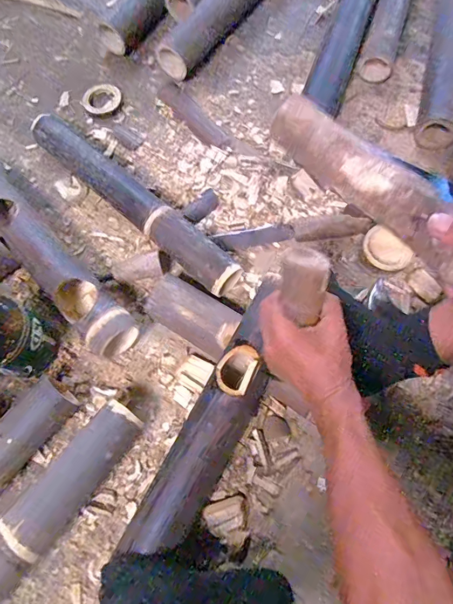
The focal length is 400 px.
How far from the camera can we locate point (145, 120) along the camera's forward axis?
2.623 feet

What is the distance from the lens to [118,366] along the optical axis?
0.629m

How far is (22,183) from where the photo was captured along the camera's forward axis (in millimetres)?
746

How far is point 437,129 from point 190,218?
0.496 metres

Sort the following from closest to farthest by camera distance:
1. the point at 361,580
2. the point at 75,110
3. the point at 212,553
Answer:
the point at 361,580 < the point at 212,553 < the point at 75,110

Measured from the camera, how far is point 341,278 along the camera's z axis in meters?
0.683

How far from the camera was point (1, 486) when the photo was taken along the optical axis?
539 millimetres

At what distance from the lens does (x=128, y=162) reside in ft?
2.499

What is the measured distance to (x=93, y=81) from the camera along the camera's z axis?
0.831 meters

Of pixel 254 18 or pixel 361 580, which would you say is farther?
pixel 254 18

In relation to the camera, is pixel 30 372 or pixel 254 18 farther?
pixel 254 18

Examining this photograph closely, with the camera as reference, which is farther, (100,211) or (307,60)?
(307,60)

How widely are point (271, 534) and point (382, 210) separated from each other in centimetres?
45.0

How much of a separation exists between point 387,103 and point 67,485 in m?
0.880

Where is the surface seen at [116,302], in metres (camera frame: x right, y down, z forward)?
(-0.168, 0.000, 0.619)

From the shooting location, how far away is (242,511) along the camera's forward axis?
1.838 ft

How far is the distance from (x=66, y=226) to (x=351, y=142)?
0.530 m

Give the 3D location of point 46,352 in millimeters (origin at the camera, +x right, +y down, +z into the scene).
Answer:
(-271, 77, 605)

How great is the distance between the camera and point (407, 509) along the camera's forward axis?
0.337 metres

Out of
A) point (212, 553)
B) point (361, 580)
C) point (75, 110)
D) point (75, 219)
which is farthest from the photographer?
point (75, 110)

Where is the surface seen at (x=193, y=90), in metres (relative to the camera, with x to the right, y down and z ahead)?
(-0.066, -0.428, 0.817)

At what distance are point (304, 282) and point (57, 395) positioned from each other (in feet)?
1.310

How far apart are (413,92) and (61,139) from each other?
688 mm
